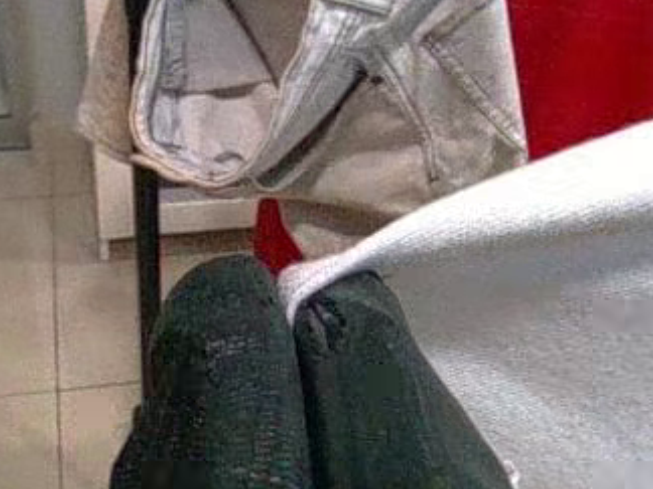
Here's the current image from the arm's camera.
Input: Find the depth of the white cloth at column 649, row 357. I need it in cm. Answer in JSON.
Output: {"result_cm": 11.2}
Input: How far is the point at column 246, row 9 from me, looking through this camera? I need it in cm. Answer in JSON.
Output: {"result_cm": 72.6}
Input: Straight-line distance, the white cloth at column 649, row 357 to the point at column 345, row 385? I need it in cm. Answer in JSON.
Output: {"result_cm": 5.8}
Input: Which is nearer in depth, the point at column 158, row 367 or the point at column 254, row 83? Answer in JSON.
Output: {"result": "point at column 158, row 367"}
